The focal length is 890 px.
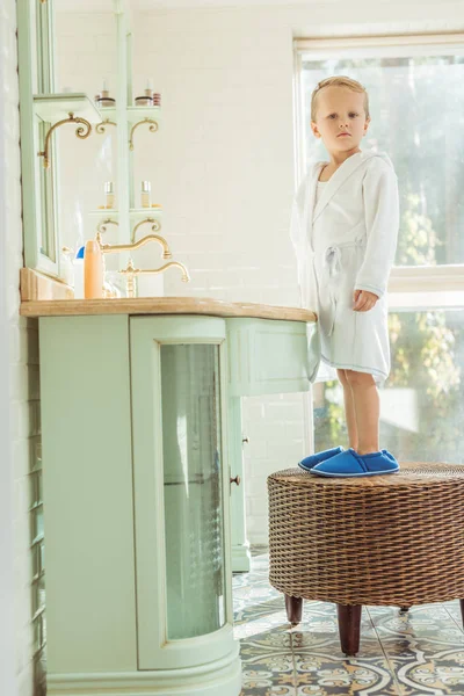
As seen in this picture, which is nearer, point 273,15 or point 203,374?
point 203,374

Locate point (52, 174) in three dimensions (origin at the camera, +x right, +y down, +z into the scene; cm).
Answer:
(-46, -44, 226)

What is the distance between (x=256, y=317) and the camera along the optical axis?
2004 millimetres

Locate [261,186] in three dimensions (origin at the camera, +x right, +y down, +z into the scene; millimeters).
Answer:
(123, -674, 3697)

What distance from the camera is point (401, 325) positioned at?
380cm

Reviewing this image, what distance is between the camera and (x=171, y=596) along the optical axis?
1.84 meters

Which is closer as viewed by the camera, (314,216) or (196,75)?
(314,216)

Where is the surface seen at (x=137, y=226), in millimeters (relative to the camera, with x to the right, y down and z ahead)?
(-331, -424, 3105)

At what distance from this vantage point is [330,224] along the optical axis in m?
2.44

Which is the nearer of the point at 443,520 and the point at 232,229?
the point at 443,520

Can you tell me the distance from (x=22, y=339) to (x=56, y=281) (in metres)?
0.34

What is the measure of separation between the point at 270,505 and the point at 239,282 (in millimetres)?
1410

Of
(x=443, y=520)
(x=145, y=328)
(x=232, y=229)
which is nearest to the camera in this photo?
(x=145, y=328)

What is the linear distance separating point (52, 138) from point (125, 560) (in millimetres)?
1105

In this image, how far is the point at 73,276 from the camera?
7.83 ft

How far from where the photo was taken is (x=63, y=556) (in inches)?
71.7

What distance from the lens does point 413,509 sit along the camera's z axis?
2.20 metres

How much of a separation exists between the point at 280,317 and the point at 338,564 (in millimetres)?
642

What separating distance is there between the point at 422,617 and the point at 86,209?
5.12ft

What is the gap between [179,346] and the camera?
1854mm

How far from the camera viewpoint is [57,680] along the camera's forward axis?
5.93ft

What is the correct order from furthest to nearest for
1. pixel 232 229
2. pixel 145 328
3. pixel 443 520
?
pixel 232 229
pixel 443 520
pixel 145 328

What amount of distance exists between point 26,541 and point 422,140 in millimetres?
2696
